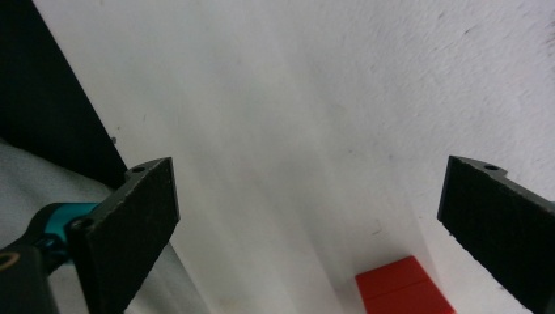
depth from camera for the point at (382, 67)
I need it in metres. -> 0.126 m
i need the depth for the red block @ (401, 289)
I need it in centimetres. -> 12.3 cm
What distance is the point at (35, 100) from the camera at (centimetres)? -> 21.8 cm
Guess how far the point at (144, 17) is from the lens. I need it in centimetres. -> 12.4 cm
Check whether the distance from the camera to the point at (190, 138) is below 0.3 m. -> Yes
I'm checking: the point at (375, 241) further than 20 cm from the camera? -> No
